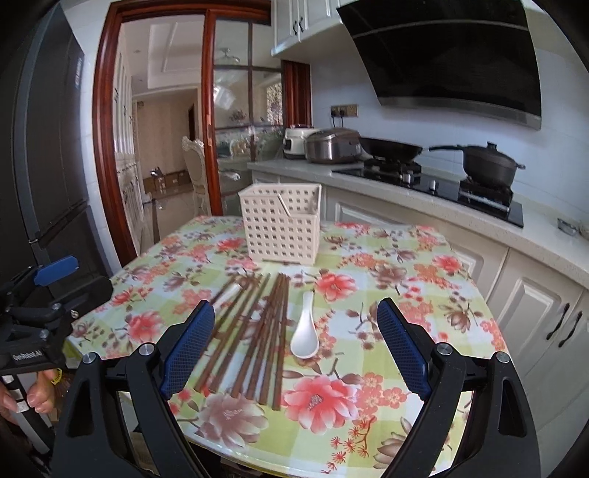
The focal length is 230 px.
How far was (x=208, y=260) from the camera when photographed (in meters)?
0.489

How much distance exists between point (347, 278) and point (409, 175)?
0.517 metres

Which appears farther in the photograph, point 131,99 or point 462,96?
point 131,99

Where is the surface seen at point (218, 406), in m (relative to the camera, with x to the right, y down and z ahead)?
(-0.088, 0.185, 0.197)

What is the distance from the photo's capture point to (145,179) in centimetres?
460.2

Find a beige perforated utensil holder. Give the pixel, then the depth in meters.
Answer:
(281, 224), 0.429 meters

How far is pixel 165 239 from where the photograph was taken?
1.977ft

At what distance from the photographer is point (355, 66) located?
45.56 inches

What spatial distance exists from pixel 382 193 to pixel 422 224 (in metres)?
0.168

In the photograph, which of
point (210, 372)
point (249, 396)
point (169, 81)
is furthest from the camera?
point (169, 81)

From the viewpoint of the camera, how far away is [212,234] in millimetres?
623

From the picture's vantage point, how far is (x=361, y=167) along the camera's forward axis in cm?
109.4

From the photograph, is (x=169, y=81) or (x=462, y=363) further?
(x=169, y=81)

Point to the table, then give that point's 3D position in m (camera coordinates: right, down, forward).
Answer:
[405,279], at (0.211, 0.071, 0.401)

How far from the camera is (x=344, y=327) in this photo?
1.015ft

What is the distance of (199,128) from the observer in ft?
14.607

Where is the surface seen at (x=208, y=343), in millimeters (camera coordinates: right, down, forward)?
(-125, 143, 282)

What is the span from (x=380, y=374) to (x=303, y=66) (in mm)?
2032

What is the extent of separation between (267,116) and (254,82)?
12.12 inches
